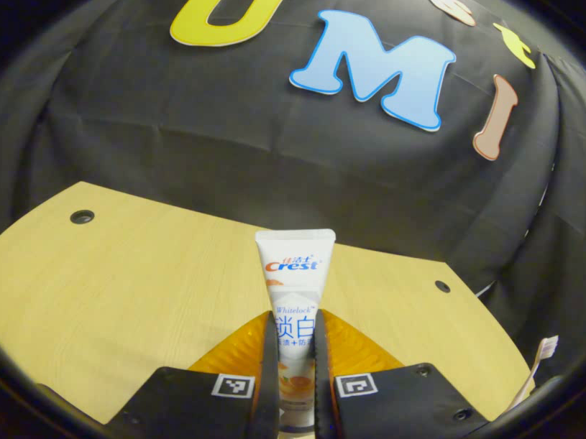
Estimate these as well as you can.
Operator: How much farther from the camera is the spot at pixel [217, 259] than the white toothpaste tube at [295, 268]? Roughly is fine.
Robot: Roughly 0.29 meters
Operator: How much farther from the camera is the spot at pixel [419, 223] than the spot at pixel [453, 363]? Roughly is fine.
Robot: Roughly 0.35 meters
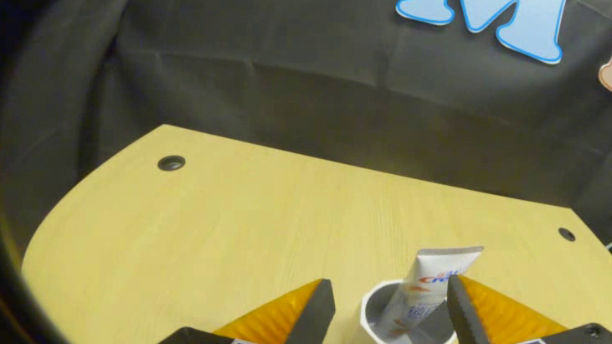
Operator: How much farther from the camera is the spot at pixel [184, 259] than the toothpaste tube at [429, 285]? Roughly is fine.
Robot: Roughly 0.16 meters
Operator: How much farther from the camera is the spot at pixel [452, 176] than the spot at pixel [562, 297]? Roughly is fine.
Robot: Roughly 0.33 meters
